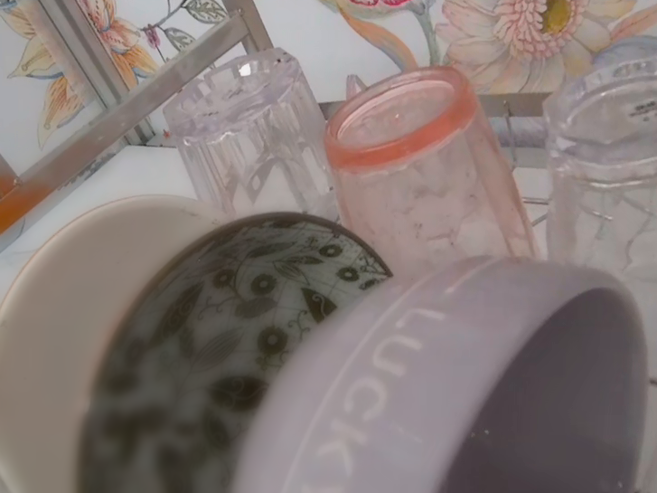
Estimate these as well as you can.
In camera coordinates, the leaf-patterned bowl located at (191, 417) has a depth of 20.8 centimetres.
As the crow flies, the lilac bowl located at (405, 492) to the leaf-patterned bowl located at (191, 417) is 13.8 centimetres.
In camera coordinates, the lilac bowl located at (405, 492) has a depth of 8.5 centimetres.
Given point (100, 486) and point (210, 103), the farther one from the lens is point (210, 103).
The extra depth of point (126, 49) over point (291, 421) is 59.7 centimetres.
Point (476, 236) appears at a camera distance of 21.1 centimetres.
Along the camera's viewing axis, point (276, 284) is 21.3 centimetres out.
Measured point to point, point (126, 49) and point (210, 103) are 49.1 centimetres apart.
